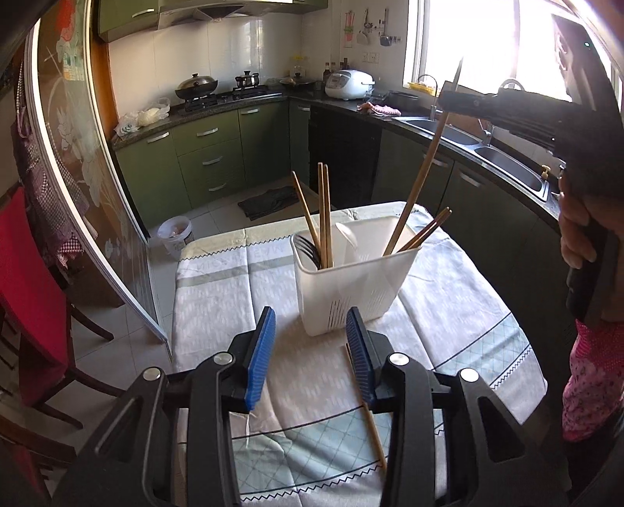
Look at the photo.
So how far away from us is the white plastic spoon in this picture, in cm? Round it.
~29 centimeters.
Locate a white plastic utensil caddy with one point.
x=351, y=281
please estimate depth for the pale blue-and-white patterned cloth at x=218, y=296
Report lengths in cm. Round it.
~40 centimeters.
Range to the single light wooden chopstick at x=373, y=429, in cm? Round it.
~25 centimeters.
